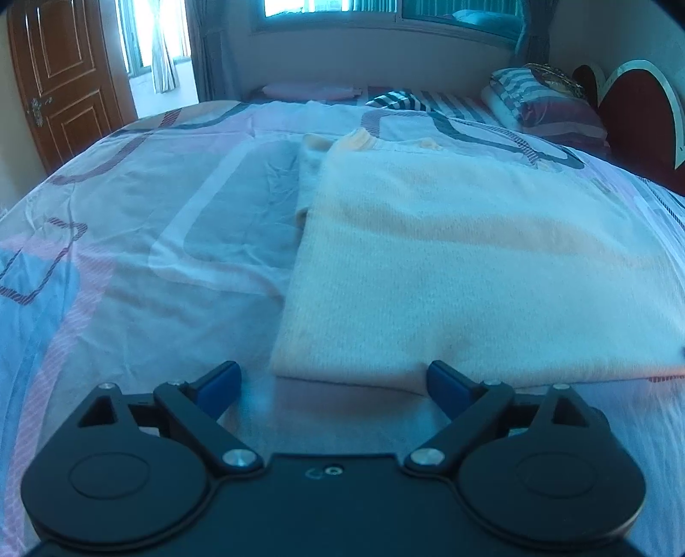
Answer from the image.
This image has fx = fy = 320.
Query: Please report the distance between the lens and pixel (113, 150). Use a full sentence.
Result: Along the camera's viewing axis, pixel (113, 150) is 361 mm out.
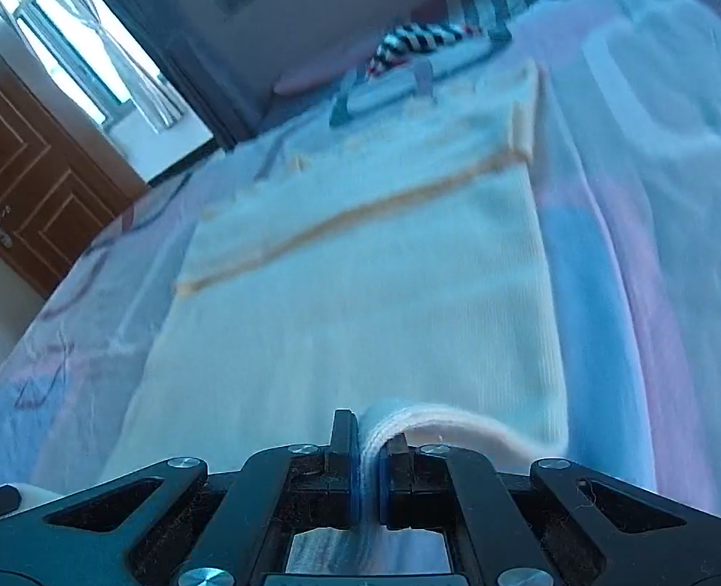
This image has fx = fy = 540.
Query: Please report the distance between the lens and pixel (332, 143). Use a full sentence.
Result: Along the camera's viewing axis, pixel (332, 143) is 634 mm out.
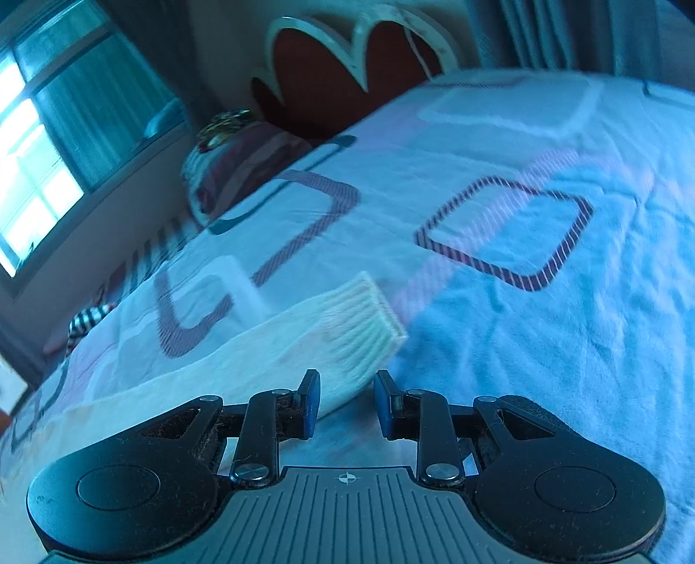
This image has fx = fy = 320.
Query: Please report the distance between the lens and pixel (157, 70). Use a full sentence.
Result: Along the camera's viewing axis, pixel (157, 70) is 1201 mm out.
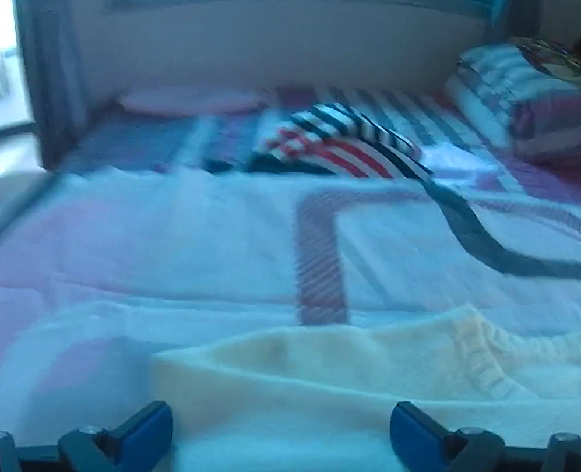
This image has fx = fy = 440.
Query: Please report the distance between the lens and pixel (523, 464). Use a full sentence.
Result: Along the camera's viewing axis, pixel (523, 464) is 80 mm out.
